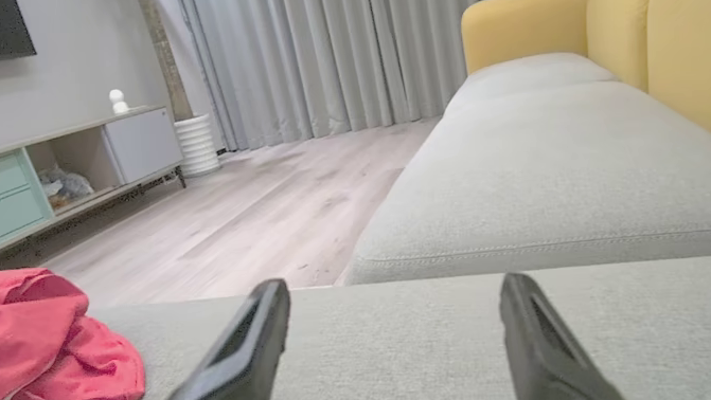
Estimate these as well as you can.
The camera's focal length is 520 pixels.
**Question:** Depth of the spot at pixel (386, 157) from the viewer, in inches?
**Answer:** 111.0 inches.

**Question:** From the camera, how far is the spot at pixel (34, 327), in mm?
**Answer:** 402 millimetres.

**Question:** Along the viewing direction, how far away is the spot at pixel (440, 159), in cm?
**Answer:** 94.7 centimetres.

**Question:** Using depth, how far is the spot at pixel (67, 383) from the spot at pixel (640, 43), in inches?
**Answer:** 62.7 inches.

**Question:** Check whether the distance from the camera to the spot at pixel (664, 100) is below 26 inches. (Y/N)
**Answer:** N.

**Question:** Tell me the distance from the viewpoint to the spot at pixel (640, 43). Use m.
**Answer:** 1.467 metres.

